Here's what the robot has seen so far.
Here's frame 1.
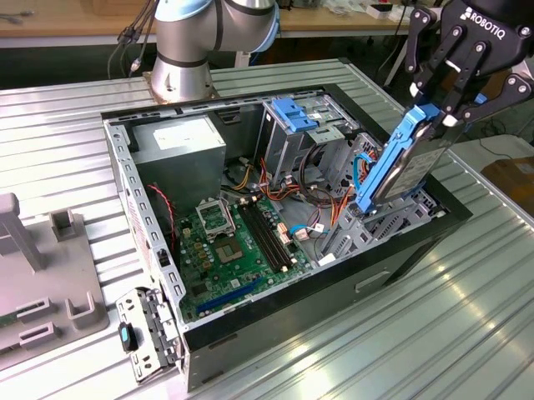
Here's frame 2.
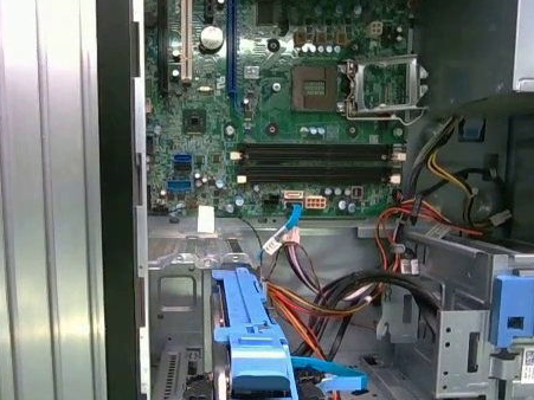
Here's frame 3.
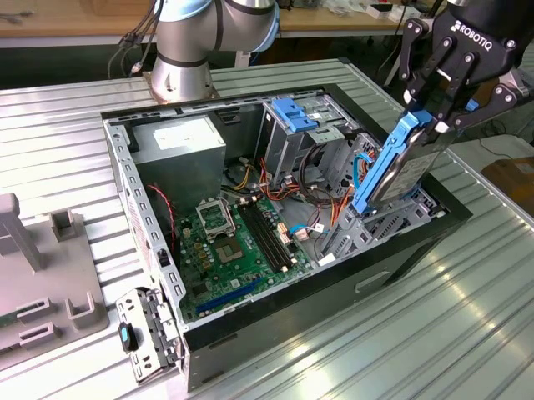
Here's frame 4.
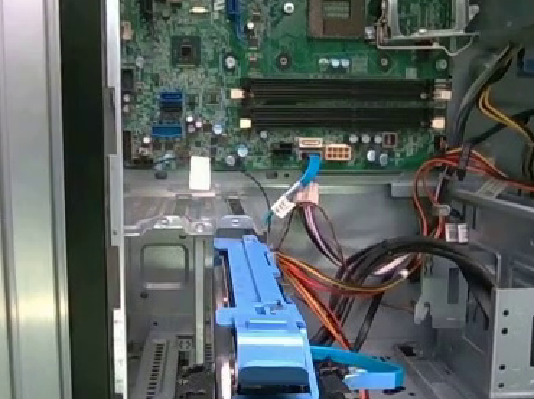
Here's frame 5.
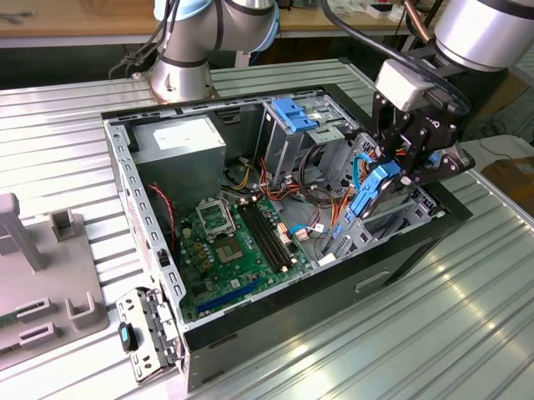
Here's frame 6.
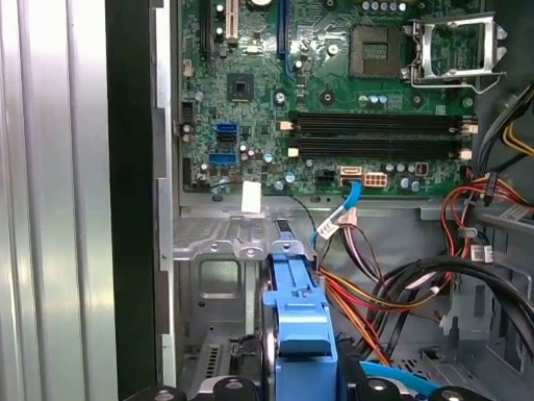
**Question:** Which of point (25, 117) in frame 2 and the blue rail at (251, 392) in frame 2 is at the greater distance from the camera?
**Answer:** point (25, 117) in frame 2

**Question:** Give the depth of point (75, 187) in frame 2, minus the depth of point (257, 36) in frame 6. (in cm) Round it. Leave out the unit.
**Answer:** 10

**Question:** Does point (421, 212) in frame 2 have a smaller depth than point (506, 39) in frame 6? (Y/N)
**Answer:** N

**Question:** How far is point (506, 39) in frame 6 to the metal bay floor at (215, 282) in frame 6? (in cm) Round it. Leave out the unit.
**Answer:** 31

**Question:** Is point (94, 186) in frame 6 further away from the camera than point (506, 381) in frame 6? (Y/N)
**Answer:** Y

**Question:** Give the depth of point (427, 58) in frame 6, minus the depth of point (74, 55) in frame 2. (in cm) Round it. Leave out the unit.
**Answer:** -10

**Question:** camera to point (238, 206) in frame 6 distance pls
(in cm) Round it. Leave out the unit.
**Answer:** 35

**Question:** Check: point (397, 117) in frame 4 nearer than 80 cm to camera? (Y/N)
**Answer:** Y

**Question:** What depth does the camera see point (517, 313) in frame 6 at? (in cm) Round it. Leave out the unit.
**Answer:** 26

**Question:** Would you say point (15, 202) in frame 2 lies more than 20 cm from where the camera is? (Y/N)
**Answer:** Y

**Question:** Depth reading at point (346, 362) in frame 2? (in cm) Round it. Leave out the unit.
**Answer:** 46

